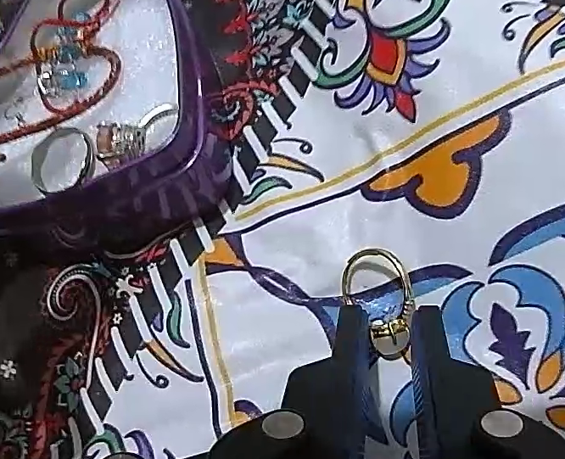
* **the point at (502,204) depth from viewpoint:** 11.6 centimetres.
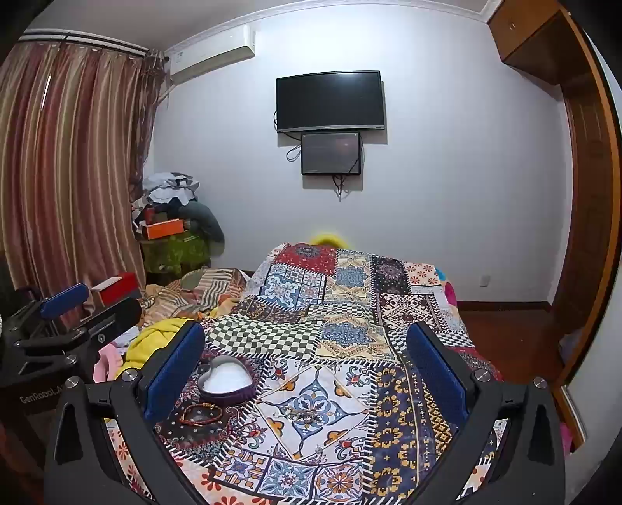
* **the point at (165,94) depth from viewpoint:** 165.7 centimetres.
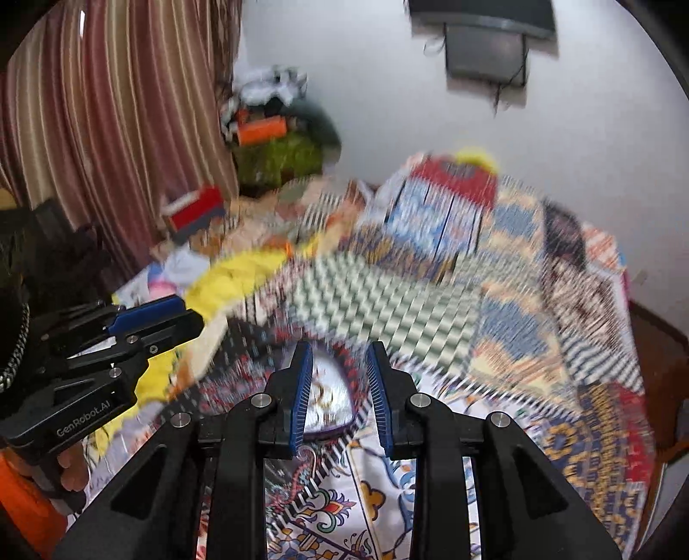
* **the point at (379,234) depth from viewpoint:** 54.6 centimetres.
